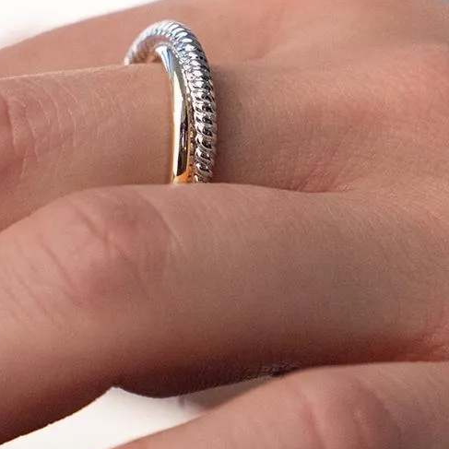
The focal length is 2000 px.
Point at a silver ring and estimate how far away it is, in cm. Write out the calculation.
Pixel: (183, 98)
Edge pixels: (163, 20), (204, 183)
Span in the image = sqrt((204 - 163)^2 + (183 - 20)^2) = 168 px
True span ≈ 1.8 cm
Depth = focal length * true span / span in the image = 2000 * 1.8 / 168 = 21.4 cm
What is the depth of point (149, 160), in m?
0.211
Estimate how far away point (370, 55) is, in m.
0.239
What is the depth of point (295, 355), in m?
0.195
